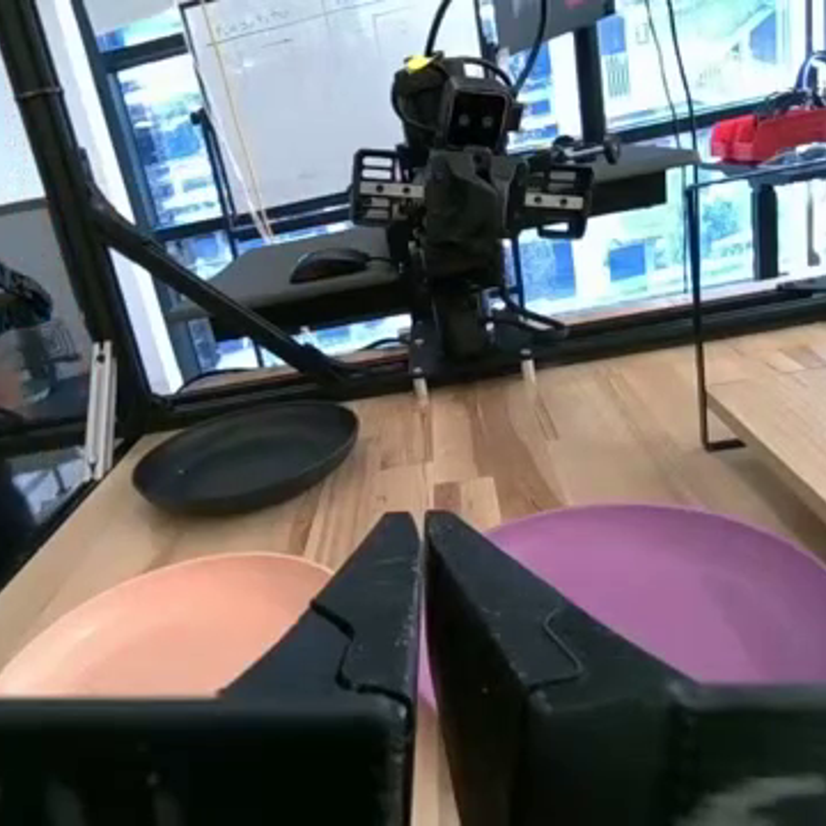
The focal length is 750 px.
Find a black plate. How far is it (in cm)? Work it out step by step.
Location: (246, 460)
Endpoints: (137, 488), (356, 433)
Apparent size = √((356 − 137)² + (488 − 433)²) = 226 px
True size ≈ 18.9 cm
Distance from the camera = focal length × true size / apparent size = 750 × 18.9 / 226 = 62.7 cm
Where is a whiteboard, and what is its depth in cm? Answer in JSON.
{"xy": [313, 53], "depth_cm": 296.3}
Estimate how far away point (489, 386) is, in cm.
71.8
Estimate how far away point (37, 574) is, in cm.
54.6
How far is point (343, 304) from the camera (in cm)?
105.3
